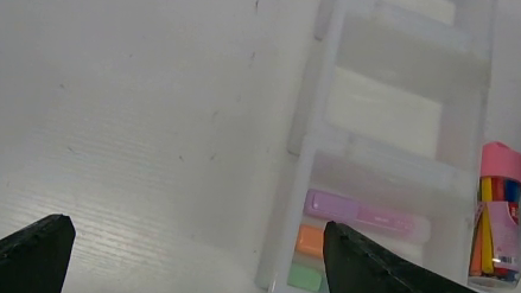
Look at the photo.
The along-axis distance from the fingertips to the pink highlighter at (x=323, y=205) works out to 14.8 cm.
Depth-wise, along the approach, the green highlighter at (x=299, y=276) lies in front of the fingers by 9.5 cm.
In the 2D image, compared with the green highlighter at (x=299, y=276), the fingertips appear higher.
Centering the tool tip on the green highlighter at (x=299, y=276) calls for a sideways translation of 7.4 cm to the right.
